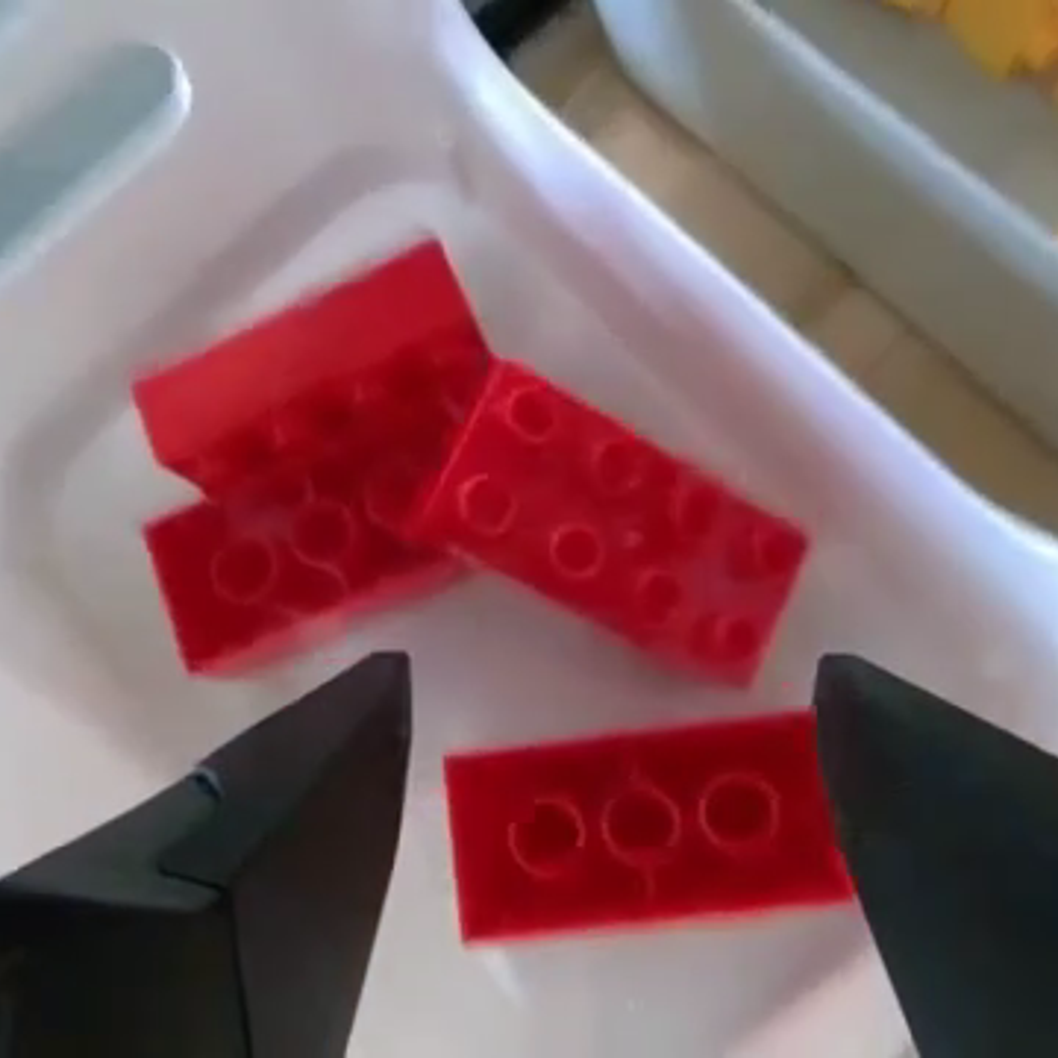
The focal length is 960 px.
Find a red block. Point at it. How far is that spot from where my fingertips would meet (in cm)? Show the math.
Where the fingertips would meet: at (630, 704), depth ≈ 11.0 cm
Red block: at (662, 824), depth ≈ 15.5 cm
Forward = object depth - fingertip depth = 15.5 - 11.0 = 4.5 cm
Right of the fingertips ≈ 0.9 cm
Down from the fingertips ≈ 2.8 cm
Straight-line distance = √(forward² + right² + down²) = √(4.5² + 0.9² + 2.8²) = 5.4 cm
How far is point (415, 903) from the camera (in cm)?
18.1
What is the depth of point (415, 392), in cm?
17.4
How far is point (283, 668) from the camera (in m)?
0.194
